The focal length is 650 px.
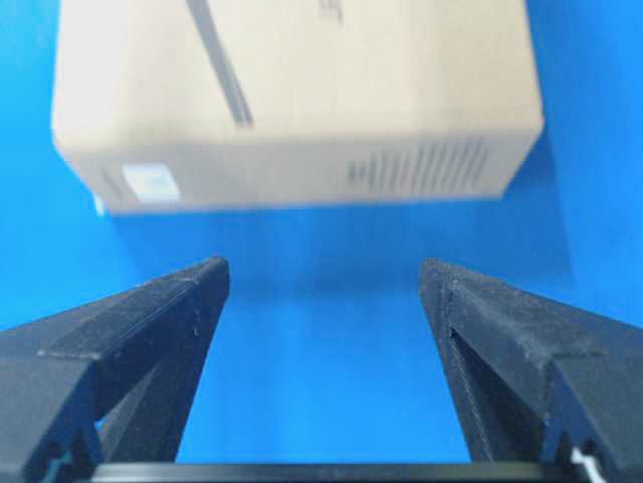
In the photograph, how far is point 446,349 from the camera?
140 mm

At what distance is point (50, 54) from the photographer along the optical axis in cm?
36.6

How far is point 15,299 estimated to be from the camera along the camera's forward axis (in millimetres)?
323

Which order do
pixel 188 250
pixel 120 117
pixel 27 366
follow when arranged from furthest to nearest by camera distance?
pixel 188 250 > pixel 120 117 > pixel 27 366

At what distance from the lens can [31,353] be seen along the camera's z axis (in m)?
0.088

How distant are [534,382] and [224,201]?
10.20 inches

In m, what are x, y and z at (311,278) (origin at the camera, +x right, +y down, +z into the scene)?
(-0.003, 0.014, 0.328)

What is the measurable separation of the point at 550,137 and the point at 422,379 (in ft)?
0.493

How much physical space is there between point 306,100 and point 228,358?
12.7 cm

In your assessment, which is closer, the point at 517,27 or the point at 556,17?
the point at 517,27

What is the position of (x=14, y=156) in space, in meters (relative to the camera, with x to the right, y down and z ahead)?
(-0.161, -0.050, 0.347)

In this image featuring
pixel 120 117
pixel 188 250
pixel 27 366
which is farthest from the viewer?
pixel 188 250

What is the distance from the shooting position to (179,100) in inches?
10.84

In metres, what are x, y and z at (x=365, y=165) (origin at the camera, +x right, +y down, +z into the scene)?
(0.022, -0.040, 0.303)

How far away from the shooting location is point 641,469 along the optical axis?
0.066 metres

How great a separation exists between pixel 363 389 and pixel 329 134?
0.121m

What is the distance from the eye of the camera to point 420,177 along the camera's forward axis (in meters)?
0.319

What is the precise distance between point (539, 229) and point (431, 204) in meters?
0.056

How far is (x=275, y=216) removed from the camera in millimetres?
339

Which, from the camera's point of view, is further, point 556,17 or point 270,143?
point 556,17

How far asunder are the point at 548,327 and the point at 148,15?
0.246 meters

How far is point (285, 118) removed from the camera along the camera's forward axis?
0.276m
